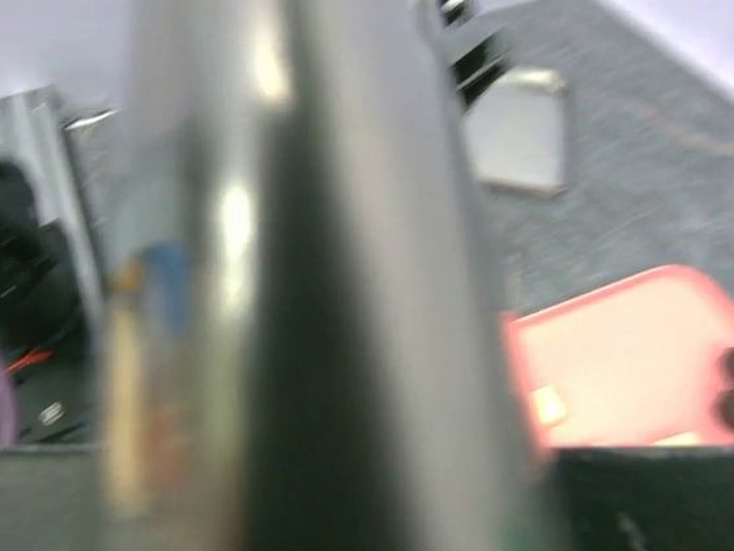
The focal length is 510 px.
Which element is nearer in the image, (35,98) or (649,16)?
(35,98)

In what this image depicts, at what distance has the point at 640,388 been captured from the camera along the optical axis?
387 millimetres

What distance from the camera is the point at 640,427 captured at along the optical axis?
14.57 inches

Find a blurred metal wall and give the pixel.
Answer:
(323, 298)

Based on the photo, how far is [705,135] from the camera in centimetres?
55.8

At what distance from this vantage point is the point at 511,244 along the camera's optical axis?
1.524ft

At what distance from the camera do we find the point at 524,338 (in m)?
0.407

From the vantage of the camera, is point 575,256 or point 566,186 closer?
point 575,256

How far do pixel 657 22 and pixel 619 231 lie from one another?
37.7 cm

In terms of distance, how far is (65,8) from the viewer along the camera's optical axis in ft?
1.723

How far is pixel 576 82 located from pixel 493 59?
0.401 metres

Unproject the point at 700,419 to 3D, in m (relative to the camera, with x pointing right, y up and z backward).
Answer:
(0.246, -0.107, -0.374)

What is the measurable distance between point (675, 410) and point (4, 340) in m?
0.489

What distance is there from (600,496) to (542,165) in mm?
530

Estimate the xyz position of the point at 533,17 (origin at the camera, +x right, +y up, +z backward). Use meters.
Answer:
(0.221, 0.342, -0.681)

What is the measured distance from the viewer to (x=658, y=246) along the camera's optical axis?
469 mm

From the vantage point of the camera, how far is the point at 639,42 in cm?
65.5

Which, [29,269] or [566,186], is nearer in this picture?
[29,269]
